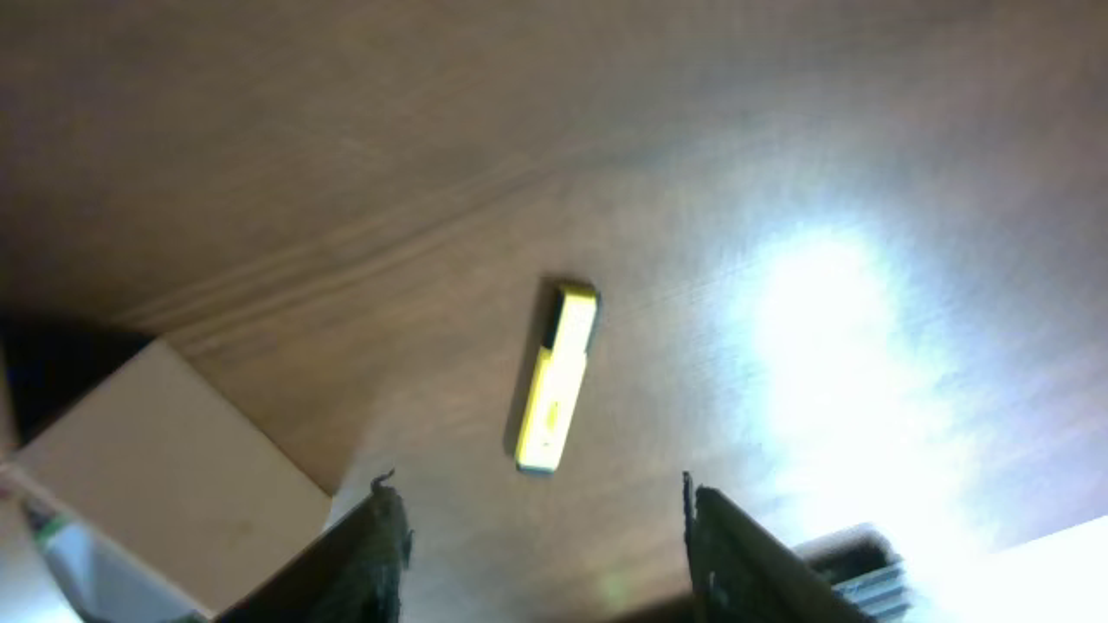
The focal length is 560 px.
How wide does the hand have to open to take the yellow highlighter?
Somewhere near 1.0 inches.
